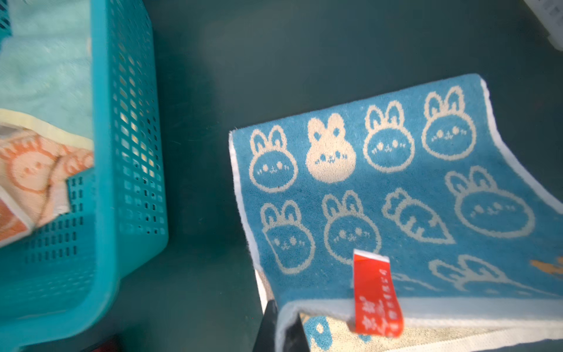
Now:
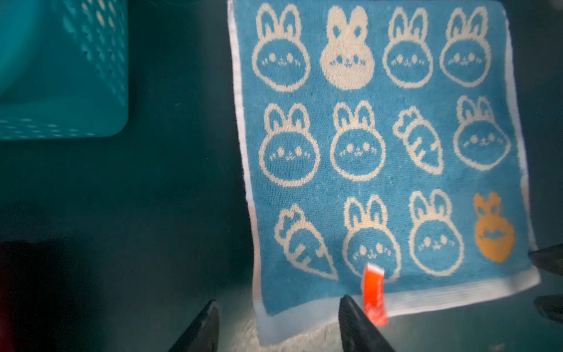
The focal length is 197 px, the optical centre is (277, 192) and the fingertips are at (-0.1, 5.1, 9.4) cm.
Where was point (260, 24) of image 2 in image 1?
[253, 144]
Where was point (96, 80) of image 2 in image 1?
[146, 236]
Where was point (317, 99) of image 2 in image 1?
[306, 194]
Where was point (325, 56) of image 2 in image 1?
[310, 157]
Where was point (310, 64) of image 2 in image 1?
[297, 166]
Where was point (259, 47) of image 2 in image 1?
[254, 161]
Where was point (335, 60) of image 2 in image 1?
[319, 159]
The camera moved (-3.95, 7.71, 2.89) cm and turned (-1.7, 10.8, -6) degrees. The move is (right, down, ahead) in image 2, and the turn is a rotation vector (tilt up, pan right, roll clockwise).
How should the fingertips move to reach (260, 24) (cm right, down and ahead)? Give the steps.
In image 1: (253, 144)
Lens distortion: small
Corrected for the turn = (253, 144) rotated by (1.7, -10.8, 6) degrees = (220, 131)
Disparity in y = 131 − 24 = 107 px
Pixels from centre = 131 − 192 = -61 px
Depth = (focal length × move down − pixels from centre × move ahead) ÷ disparity = (197 × 7.71 − (-61) × 2.89) ÷ 107 = (1518.87 − (-176.29)) ÷ 107 = 1695.16 ÷ 107 = 15.8 cm
Right of the camera ≈ -1.4 cm
Down from the camera ≈ -12.6 cm
Offset = (right, down, depth) − fingertips = (-1.4, -12.6, 15.8) − (-0.1, 5.1, 9.4) = (-1.3, -17.7, 6.4) cm
Would closing now pinch that exact spot? no
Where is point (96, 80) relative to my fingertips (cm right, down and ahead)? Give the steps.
In image 1: (146, 236)
Lens distortion: small, but non-square pixels can throw off triangulation
Estimated depth ≈ 11.1 cm
Right of the camera ≈ -10.2 cm
Down from the camera ≈ -5.9 cm
Offset = (right, down, depth) − fingertips = (-10.2, -5.9, 11.1) − (-0.1, 5.1, 9.4) = (-10.1, -11.0, 1.7) cm
Would closing now pinch that exact spot? no
